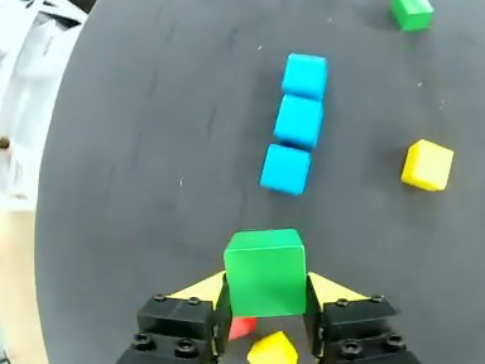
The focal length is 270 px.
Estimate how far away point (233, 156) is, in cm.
23.5
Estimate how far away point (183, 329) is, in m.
0.066
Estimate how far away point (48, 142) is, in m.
0.305
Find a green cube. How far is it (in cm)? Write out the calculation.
Pixel: (264, 268)
Edges: (225, 276), (306, 272)
Apparent size = sqrt((306 - 225)^2 + (276 - 272)^2) = 81 px
Physical size ≈ 3.2 cm
Depth = focal length * physical size / apparent size = 270 * 3.2 / 81 = 10.7 cm
